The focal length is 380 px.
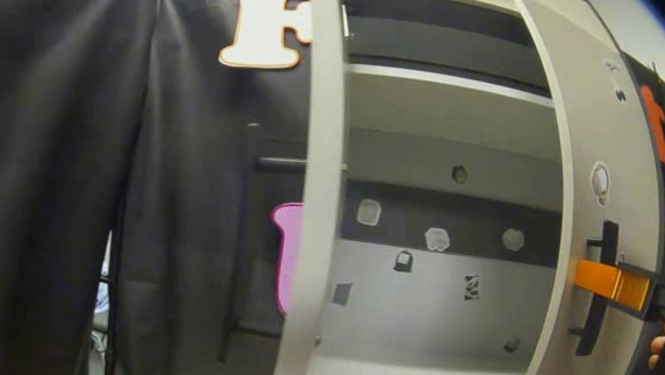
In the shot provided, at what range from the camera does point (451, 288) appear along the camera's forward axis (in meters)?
0.658

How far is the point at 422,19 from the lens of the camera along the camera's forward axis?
0.548 metres

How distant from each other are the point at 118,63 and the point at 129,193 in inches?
12.87

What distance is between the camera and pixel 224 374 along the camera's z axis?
0.712m

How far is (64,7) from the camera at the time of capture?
0.489 m

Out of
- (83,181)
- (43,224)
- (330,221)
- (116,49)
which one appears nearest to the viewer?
(330,221)

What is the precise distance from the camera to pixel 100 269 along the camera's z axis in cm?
60.0

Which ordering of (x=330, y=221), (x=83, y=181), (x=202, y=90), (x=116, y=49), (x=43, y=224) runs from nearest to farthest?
(x=330, y=221) → (x=43, y=224) → (x=83, y=181) → (x=116, y=49) → (x=202, y=90)

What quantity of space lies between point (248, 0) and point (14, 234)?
783 mm

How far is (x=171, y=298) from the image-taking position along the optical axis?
71.7cm

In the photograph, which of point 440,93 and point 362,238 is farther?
point 362,238

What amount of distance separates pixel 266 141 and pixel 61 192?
42.6cm

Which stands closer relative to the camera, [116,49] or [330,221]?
[330,221]

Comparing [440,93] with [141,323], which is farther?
[141,323]

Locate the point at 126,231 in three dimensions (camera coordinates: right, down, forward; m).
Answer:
(-0.422, 0.096, 0.675)

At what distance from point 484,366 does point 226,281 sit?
0.563 m

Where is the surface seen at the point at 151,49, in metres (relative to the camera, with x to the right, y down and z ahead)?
(-0.384, -0.391, 0.759)

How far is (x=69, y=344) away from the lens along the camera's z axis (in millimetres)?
500

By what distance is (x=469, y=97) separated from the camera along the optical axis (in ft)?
1.609

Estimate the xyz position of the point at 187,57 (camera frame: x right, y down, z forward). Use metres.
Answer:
(-0.308, -0.363, 0.796)

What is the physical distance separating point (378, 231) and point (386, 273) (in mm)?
86

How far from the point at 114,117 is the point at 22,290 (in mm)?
421

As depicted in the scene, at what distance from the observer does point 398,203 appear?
0.685 m
